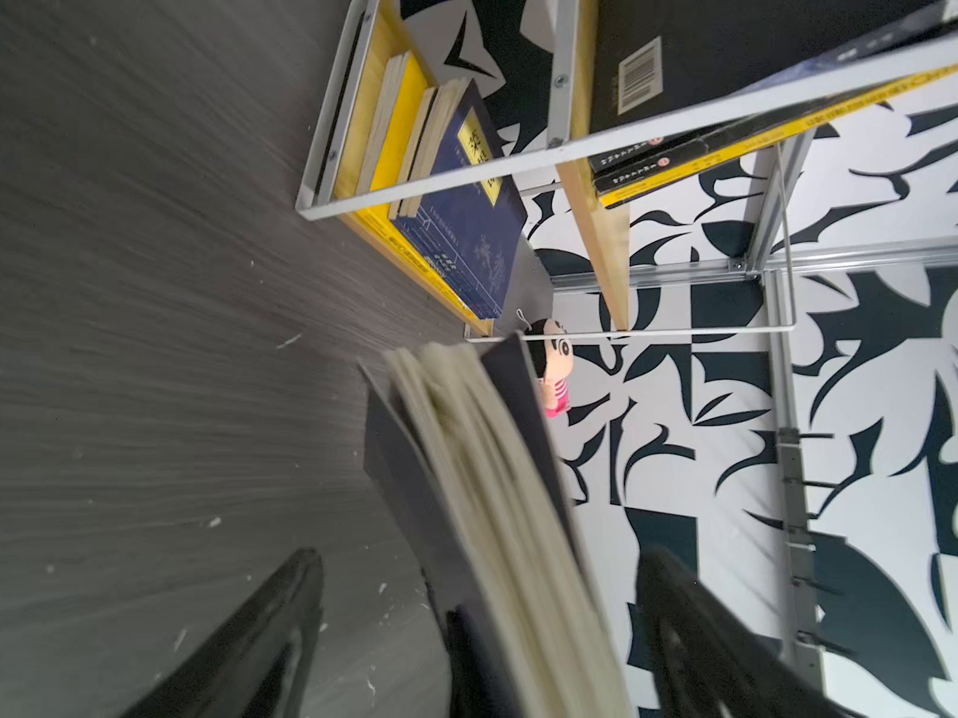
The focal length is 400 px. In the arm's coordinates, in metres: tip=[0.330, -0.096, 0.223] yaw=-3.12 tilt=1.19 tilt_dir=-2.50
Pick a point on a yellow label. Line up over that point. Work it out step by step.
Yellow label: pixel (476, 148)
Spot straight below the gripper: (59, 486)
Offset right in the picture ≈ 0.230 m
Offset up in the picture ≈ 0.247 m
Picture right, in the arm's axes = (cos(yaw), sin(yaw)) = (cos(-3.12), sin(-3.12)) = (-1.000, -0.022)
Picture up, in the arm's axes = (-sin(yaw), cos(yaw)) = (0.022, -1.000)
Move = offset right · picture right + offset up · picture up = 0.230 · (-1.000, -0.022) + 0.247 · (0.022, -1.000) = (-0.225, -0.252) m
Target = tip + move = (0.330, -0.096) + (-0.225, -0.252) = (0.105, -0.348) m
Distance to move = √((-0.225)² + (-0.252)²) = 0.338 m
Already lined up (within 0.02 m)? 0.338 ≥ 0.02, so no
